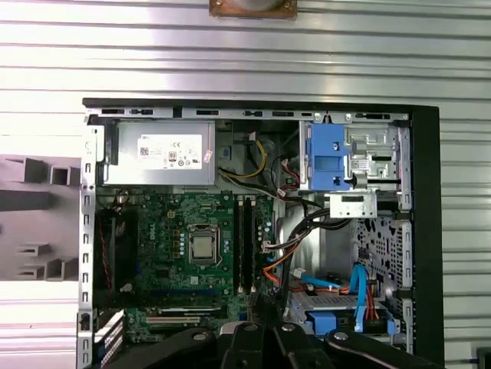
Q: Is the CPU socket small enough across to fit a 75 millimeters opening?
1) Yes
2) No
A: 1
Q: Tell me the distance between the camera and the CPU socket.
1) 501 millimeters
2) 259 millimeters
3) 133 millimeters
A: 1
